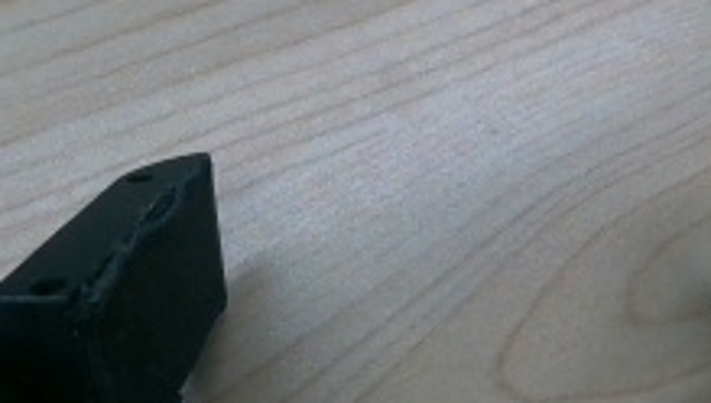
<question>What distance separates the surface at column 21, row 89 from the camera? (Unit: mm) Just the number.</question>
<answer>128</answer>
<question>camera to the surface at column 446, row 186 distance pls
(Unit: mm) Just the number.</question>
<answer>113</answer>
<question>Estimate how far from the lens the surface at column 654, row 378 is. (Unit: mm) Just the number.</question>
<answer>97</answer>
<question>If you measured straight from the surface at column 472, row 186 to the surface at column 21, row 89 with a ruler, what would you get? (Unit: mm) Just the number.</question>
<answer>80</answer>
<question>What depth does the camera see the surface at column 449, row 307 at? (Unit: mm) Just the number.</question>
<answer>104</answer>
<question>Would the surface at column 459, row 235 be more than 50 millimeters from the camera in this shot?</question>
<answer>yes</answer>
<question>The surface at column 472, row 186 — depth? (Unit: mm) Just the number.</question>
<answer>113</answer>
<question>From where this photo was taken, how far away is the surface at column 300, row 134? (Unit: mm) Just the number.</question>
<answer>120</answer>
